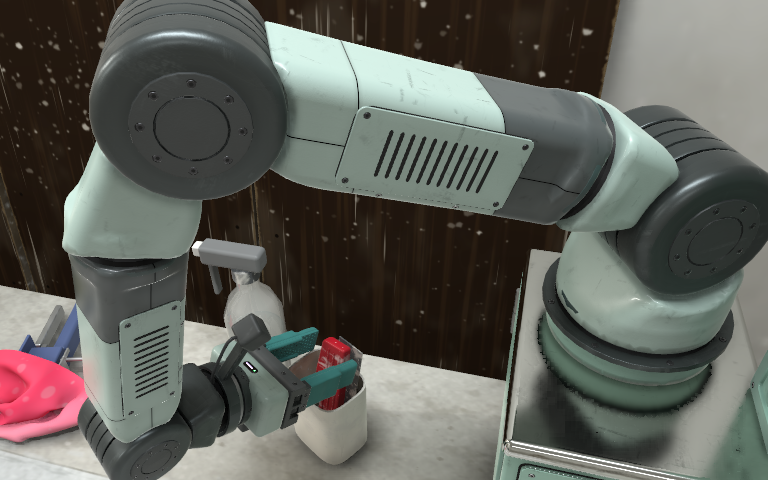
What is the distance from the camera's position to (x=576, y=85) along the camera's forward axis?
3.217 ft

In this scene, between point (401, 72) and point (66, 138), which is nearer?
point (401, 72)

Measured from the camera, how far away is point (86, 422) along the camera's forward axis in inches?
20.31

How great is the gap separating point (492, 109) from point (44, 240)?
4.519 ft

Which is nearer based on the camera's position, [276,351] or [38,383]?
[276,351]

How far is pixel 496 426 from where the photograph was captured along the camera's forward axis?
77.6cm

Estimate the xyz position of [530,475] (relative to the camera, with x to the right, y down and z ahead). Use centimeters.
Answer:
(11.7, 18.7, 49.5)

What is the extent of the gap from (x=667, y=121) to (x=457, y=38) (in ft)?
1.865

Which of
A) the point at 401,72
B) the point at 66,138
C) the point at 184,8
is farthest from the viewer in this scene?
the point at 66,138

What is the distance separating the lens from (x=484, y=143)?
0.376 metres

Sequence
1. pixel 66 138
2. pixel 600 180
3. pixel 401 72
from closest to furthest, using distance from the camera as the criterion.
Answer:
1. pixel 401 72
2. pixel 600 180
3. pixel 66 138

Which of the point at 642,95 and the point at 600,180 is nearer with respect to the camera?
the point at 600,180

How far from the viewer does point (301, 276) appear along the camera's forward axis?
51.18 inches

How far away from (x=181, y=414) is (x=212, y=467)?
225mm

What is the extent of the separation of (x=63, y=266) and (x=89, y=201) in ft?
4.185

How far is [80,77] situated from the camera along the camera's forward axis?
1214 mm

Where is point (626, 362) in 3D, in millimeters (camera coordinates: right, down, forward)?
(196, 99, 504)

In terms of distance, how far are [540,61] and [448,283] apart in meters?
0.453

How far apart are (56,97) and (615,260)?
1.164 metres

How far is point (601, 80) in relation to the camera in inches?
38.10

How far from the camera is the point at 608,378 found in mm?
531

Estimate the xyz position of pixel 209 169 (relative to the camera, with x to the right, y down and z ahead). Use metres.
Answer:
(-0.094, -0.038, 0.336)

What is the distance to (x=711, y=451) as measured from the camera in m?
0.474
